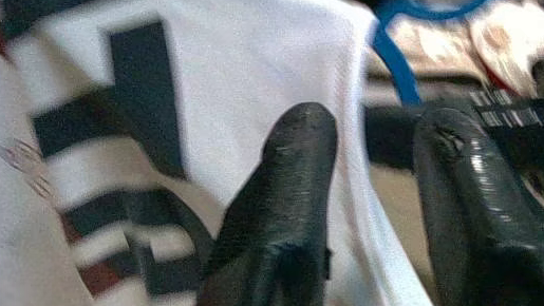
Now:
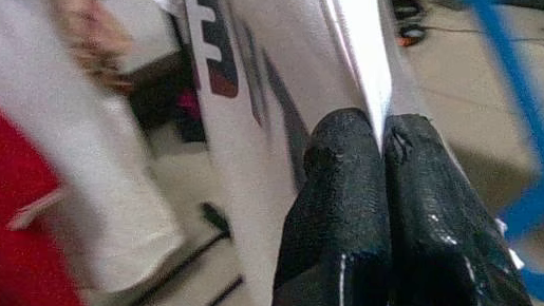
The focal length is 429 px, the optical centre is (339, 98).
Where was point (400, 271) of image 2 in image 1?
on the gripper
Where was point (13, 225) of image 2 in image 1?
out of view
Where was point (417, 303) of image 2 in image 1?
on the gripper
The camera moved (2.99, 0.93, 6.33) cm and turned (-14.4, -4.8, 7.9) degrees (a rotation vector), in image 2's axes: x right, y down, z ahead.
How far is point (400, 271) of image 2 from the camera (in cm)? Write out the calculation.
Match in image 1: it moves with the camera, so can't triangulate
Depth by eye ≈ 6.2 cm
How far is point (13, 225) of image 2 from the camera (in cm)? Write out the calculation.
Match in image 1: out of view, so can't triangulate
Depth by eye ≈ 54.3 cm
